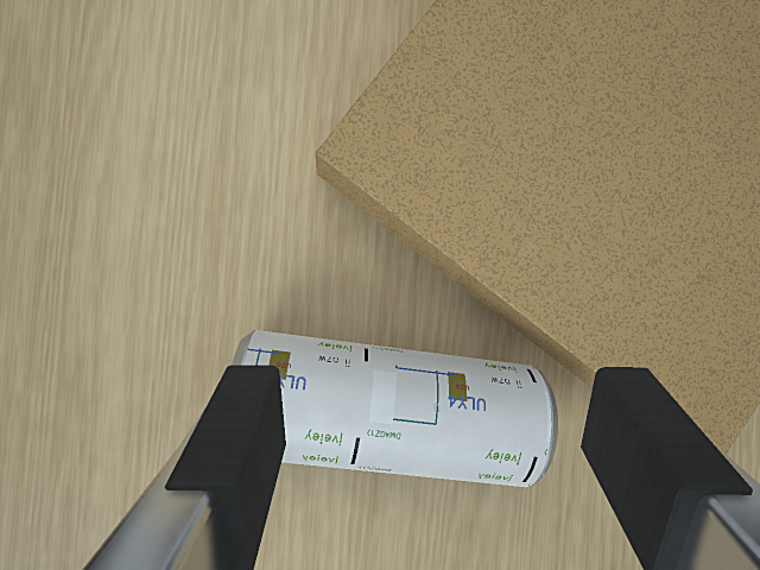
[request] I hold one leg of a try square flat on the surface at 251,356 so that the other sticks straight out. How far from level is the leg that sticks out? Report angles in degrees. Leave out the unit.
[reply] 47
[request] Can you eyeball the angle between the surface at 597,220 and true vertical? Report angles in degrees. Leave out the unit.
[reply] 90
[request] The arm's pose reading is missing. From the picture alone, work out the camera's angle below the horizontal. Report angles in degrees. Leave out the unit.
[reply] 84
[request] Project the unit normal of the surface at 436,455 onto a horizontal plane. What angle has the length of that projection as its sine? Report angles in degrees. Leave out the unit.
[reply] 25
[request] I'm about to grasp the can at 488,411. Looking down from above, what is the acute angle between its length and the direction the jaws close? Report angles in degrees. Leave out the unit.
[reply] 8
